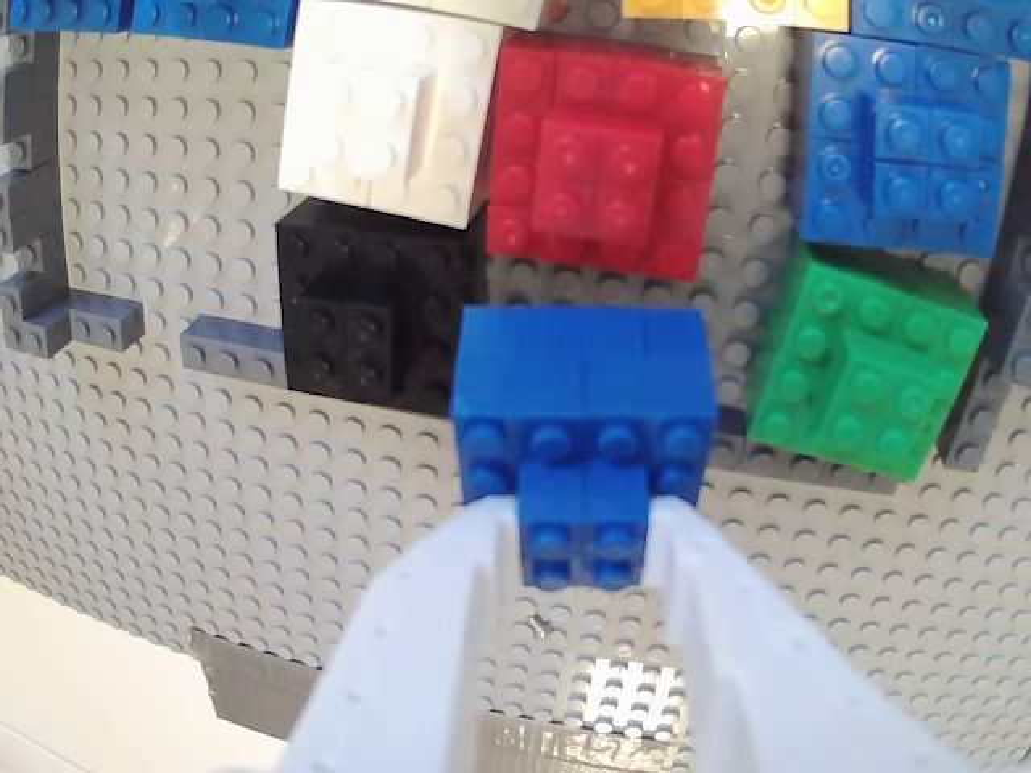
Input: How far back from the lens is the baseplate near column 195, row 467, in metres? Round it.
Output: 0.20 metres
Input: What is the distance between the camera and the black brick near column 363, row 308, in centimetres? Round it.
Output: 13 centimetres
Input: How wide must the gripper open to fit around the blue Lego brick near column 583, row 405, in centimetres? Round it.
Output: 3 centimetres
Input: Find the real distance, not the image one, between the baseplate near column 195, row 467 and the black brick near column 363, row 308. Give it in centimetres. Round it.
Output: 9 centimetres
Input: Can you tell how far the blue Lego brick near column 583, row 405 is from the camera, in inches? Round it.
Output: 4 inches
